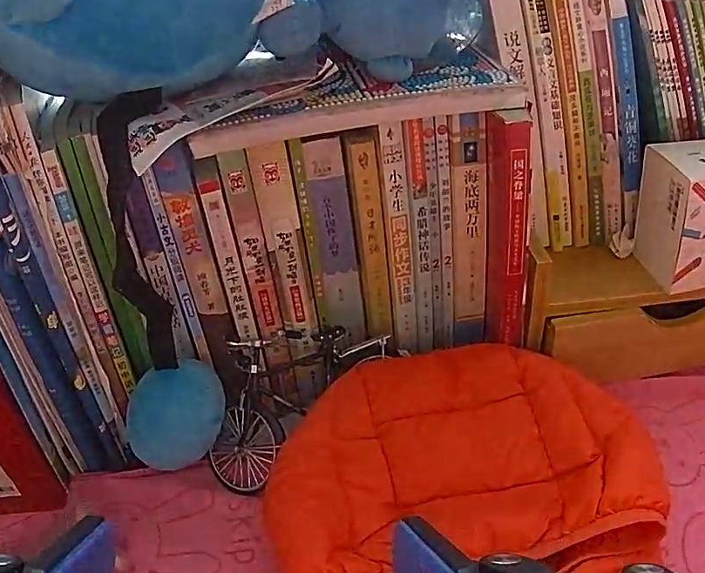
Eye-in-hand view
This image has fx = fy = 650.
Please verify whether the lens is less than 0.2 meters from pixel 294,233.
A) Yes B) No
B
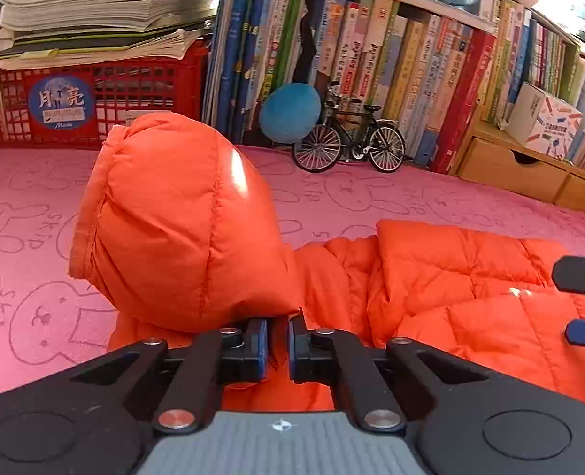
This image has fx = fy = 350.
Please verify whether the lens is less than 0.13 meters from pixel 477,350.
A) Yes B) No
B
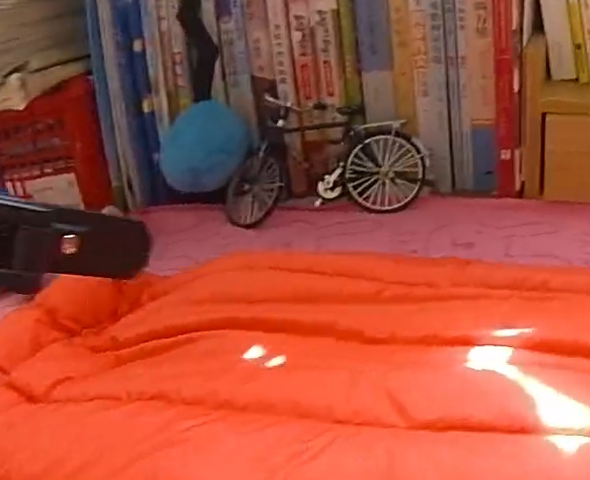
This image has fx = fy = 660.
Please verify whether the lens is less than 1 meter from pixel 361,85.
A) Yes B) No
A
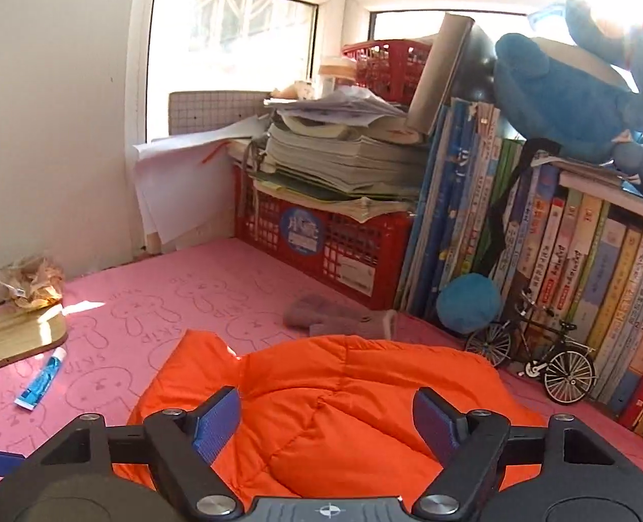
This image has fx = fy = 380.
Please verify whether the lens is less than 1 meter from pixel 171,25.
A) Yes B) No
A
